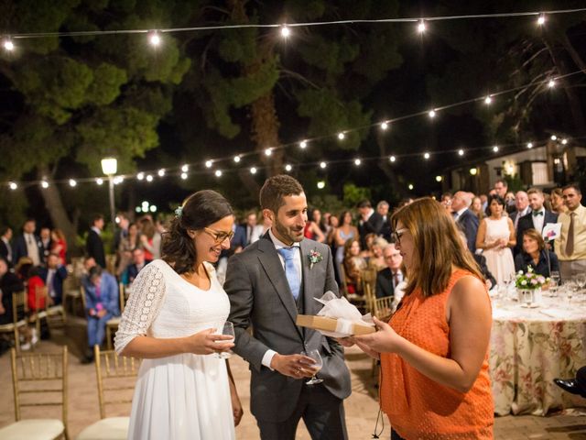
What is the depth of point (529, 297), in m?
5.258
